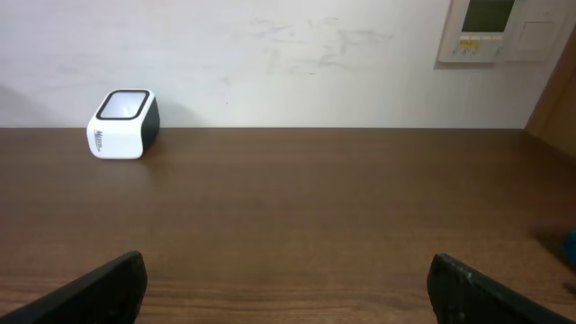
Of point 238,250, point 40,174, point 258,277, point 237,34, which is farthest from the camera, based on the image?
point 237,34

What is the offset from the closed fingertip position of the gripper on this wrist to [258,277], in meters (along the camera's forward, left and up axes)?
(0.200, 0.027, -0.083)

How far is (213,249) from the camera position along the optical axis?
326 mm

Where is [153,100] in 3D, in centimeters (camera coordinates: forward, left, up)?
(53.9, 24.5, 11.2)

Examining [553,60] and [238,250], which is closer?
[238,250]

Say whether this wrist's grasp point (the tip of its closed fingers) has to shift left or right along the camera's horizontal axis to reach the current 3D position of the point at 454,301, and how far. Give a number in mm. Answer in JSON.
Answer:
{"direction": "right", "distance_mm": 47}

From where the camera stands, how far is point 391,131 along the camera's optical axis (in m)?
0.624

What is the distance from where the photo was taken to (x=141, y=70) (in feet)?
1.873

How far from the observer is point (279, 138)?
0.587 metres

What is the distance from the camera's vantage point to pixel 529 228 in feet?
1.197

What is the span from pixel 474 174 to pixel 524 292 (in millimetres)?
236

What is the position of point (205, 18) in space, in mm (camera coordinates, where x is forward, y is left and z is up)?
(531, 146, 260)

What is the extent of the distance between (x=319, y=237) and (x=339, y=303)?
8.8 cm

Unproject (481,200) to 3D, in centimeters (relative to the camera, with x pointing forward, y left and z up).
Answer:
(41.5, -28.2, -5.6)

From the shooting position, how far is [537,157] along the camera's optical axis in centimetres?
53.6

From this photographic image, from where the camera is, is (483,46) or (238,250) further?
(483,46)

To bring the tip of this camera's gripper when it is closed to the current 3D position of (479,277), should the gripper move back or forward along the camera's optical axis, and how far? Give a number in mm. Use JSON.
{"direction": "back", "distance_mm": 21}

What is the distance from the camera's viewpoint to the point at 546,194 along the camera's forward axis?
431mm

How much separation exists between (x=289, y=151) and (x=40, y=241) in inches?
14.54

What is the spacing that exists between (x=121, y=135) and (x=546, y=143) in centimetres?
81.0

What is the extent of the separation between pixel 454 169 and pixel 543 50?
32.7 centimetres

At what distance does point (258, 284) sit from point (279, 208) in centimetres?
12.2

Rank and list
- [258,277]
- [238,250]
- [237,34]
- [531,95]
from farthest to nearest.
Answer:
[531,95]
[237,34]
[238,250]
[258,277]

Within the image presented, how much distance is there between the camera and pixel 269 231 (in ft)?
1.159

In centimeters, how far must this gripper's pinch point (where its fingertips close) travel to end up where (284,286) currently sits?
21.1

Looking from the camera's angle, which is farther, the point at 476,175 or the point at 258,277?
the point at 476,175

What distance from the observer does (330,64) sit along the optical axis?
1.889ft
